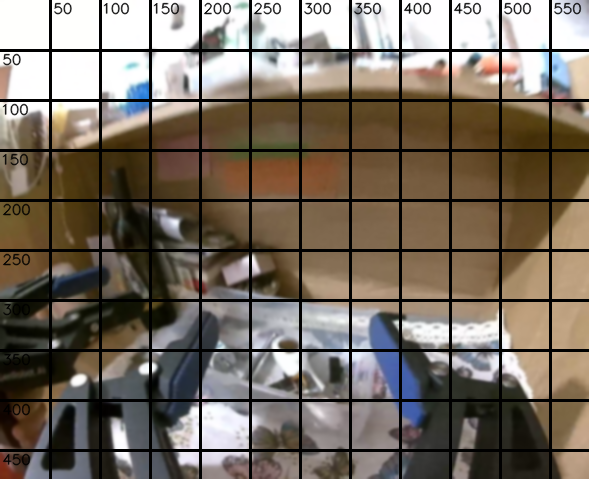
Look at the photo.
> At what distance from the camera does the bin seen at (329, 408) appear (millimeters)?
201 mm.
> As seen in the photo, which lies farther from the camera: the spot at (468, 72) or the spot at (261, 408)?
The spot at (261, 408).
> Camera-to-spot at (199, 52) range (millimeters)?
327 mm.
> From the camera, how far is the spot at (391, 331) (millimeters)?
98 mm.
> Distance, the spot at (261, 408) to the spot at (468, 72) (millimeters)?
373 mm.
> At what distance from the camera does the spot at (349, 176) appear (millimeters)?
398 mm.
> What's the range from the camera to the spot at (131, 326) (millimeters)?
406 mm.
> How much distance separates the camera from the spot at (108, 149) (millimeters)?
426 mm.
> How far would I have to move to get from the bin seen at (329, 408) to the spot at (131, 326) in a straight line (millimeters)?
404 mm.
